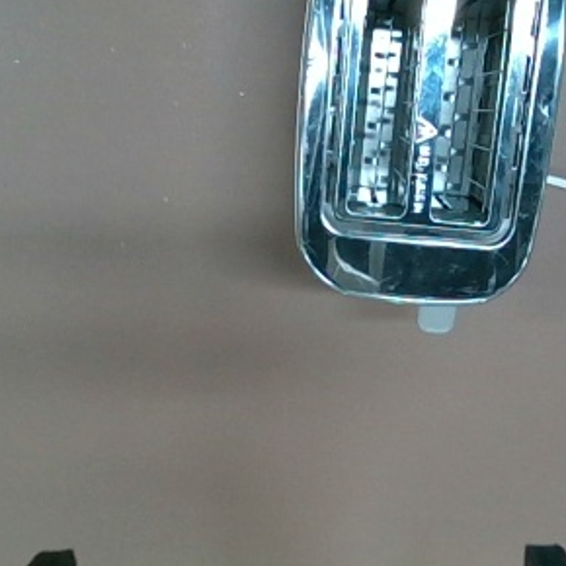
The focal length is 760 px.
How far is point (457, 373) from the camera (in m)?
0.678
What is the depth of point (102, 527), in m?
0.718
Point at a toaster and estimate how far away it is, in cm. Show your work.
Pixel: (432, 96)
Edge pixels: (298, 80), (554, 108)
Span in the image = √((554 - 298)² + (108 - 80)²) = 258 px
Physical span ≈ 15.3 cm
Distance = focal length · physical span / span in the image = 760 · 15.3 / 258 = 45.1 cm
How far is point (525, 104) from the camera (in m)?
0.449
